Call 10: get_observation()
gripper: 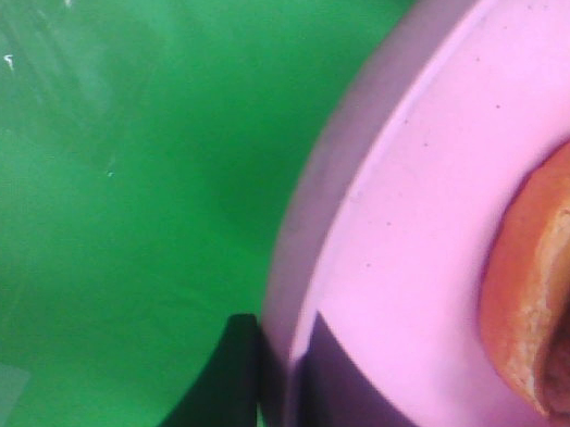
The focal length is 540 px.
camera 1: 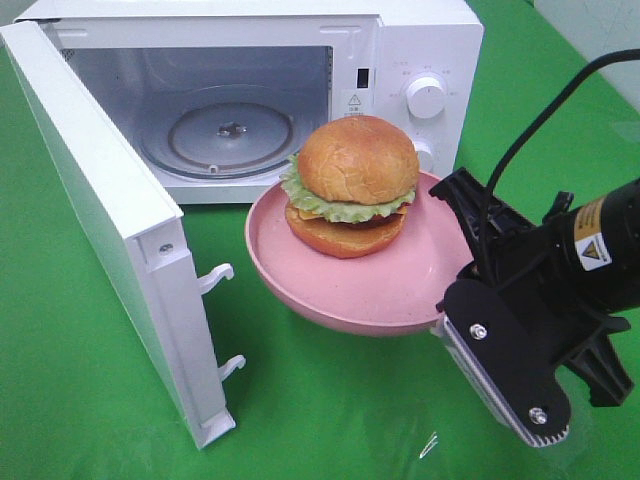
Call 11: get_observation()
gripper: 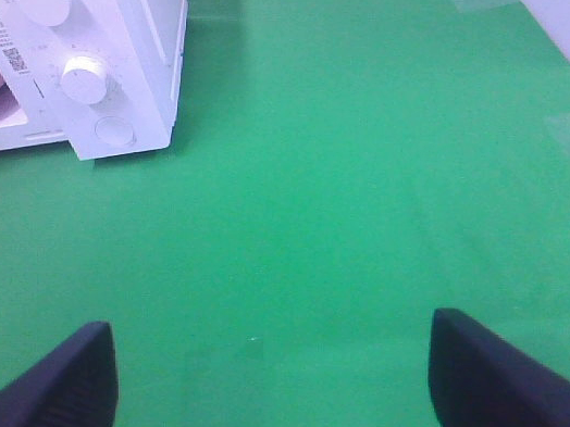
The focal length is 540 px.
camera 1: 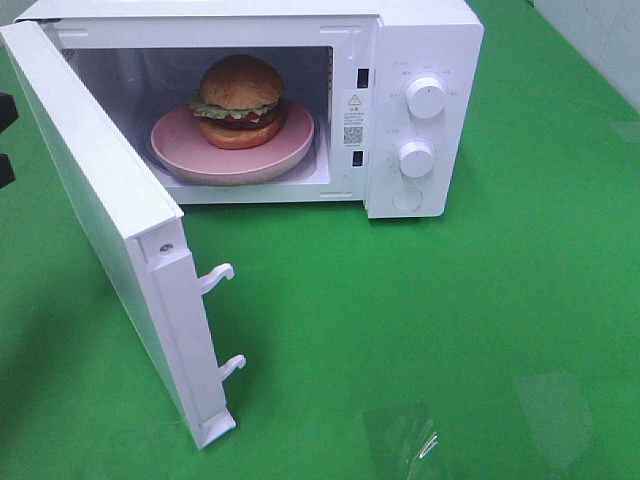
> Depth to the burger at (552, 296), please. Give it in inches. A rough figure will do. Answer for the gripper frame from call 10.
6
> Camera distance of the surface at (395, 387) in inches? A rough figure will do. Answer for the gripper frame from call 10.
6
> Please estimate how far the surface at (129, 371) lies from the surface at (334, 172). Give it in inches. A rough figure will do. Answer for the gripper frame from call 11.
10
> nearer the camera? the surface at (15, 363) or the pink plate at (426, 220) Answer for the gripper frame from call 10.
pink plate at (426, 220)
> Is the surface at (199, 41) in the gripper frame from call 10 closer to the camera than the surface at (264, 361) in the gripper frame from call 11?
Yep.
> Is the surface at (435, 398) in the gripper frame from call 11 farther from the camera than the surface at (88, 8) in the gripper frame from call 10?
Nope.
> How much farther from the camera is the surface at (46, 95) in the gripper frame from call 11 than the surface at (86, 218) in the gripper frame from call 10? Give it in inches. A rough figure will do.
10
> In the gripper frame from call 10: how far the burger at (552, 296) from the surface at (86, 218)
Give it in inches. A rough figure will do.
7
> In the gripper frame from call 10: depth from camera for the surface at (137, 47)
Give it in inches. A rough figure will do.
8
